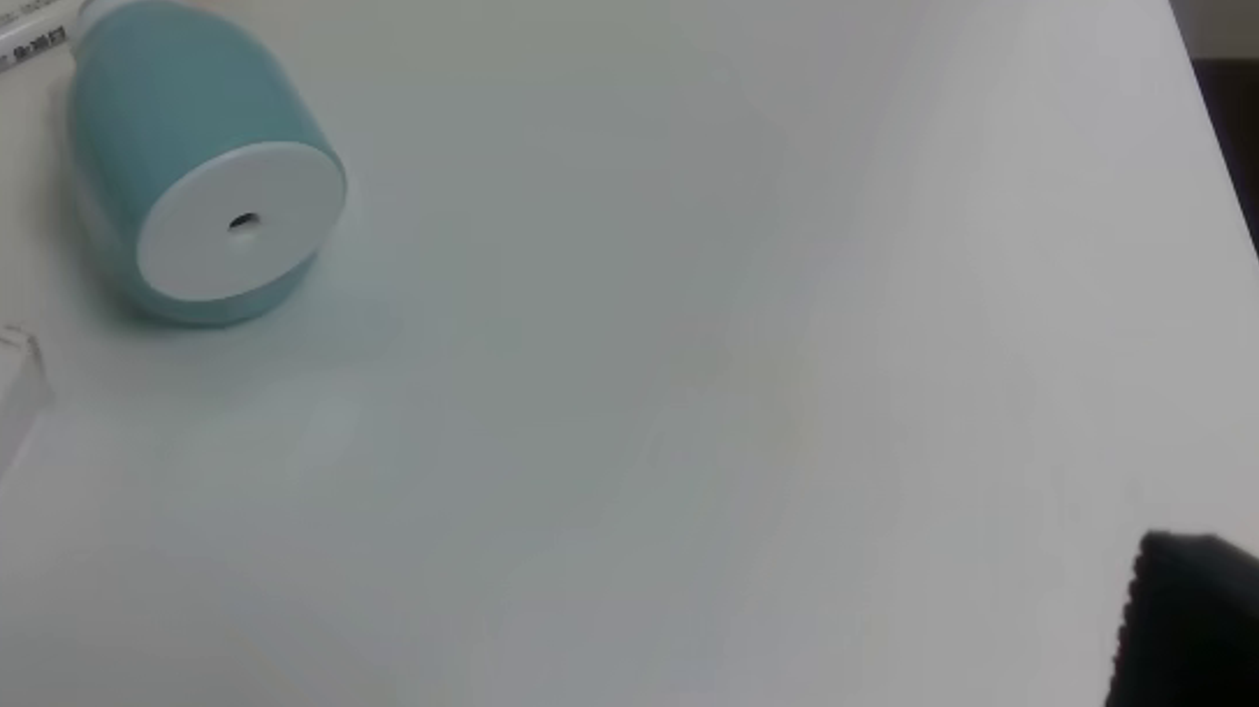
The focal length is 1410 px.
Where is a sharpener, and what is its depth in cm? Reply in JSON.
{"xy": [205, 186], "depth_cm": 36.5}
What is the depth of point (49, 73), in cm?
48.4
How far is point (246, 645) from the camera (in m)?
0.371
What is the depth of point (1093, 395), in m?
0.428
